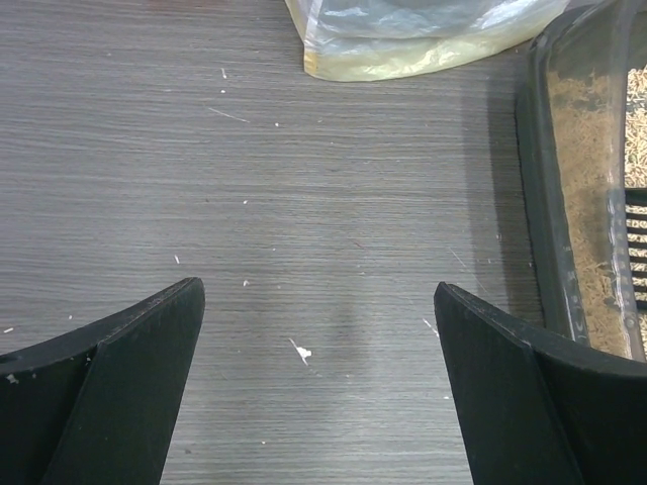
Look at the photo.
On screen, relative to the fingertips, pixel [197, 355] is lower.
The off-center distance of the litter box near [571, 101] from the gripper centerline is 16.8 centimeters to the right.
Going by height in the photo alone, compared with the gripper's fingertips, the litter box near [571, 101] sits higher.
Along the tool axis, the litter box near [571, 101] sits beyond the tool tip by 16.0 centimeters.
